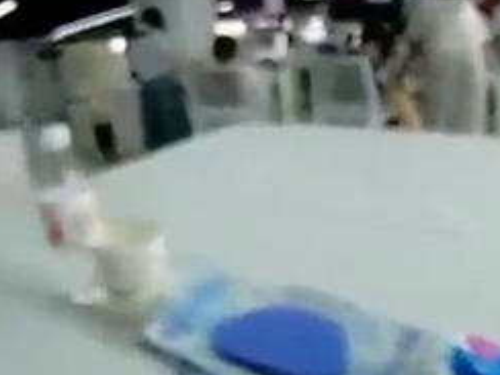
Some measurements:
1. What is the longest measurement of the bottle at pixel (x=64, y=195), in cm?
The physical length of the bottle at pixel (x=64, y=195) comes to roughly 11.5 cm.
